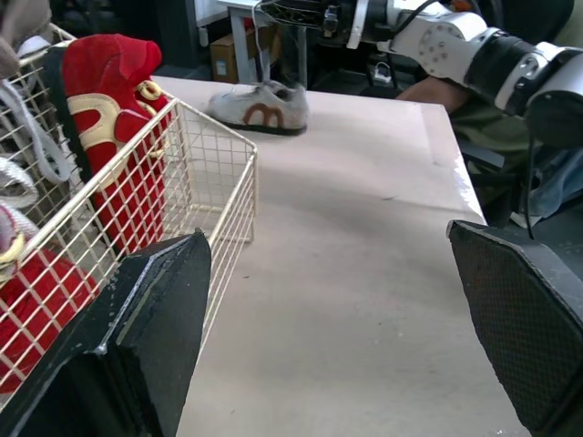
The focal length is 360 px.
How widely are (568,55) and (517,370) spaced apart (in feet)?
1.08

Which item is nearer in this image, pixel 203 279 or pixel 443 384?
pixel 203 279

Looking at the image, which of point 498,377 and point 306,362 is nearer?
point 498,377

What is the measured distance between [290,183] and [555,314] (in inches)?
15.54

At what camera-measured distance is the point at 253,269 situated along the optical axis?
0.34 metres

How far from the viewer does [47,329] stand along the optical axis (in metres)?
0.18

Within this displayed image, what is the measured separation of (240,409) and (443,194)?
13.10 inches

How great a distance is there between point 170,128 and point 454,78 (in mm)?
270

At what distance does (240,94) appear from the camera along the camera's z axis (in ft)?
1.67

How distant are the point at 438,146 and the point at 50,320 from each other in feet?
1.67

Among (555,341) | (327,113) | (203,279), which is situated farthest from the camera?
(327,113)

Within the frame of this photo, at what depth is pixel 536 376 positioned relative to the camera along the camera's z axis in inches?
2.61

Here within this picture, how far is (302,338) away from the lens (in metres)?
0.28

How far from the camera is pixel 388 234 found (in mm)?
381

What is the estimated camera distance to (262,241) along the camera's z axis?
36.8 centimetres

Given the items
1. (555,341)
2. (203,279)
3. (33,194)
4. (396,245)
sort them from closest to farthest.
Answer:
(555,341), (203,279), (33,194), (396,245)

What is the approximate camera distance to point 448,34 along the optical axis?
0.33 meters

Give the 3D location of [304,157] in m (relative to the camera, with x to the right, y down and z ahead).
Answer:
(0.014, -0.083, 0.496)

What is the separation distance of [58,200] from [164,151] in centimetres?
8.1

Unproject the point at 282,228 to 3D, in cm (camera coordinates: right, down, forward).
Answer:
(-1.2, 1.1, 38.4)

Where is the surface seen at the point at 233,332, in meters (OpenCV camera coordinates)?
(-0.049, 0.092, 0.287)

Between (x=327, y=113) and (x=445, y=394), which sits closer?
(x=445, y=394)

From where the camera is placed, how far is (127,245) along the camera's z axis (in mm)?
278
